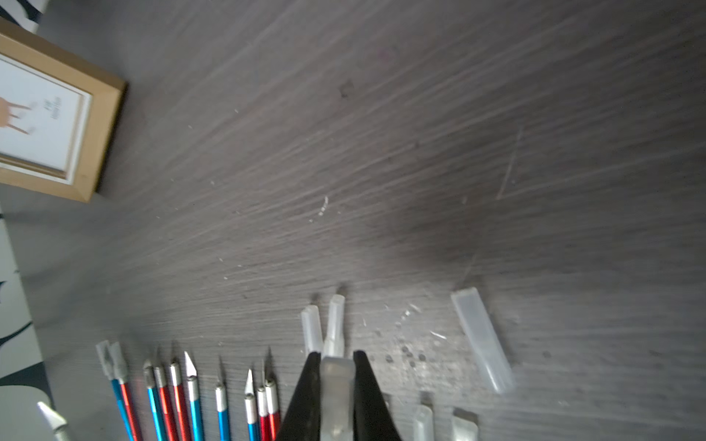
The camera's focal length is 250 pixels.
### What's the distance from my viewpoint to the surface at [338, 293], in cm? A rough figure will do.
15 cm or so.

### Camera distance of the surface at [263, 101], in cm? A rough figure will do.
Approximately 16 cm.

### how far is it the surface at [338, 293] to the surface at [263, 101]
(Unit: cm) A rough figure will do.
It's about 12 cm.

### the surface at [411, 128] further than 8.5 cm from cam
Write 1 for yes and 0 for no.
1

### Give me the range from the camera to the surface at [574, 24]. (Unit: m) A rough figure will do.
Depth: 0.09 m.

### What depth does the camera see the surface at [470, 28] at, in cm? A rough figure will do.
Around 10 cm.

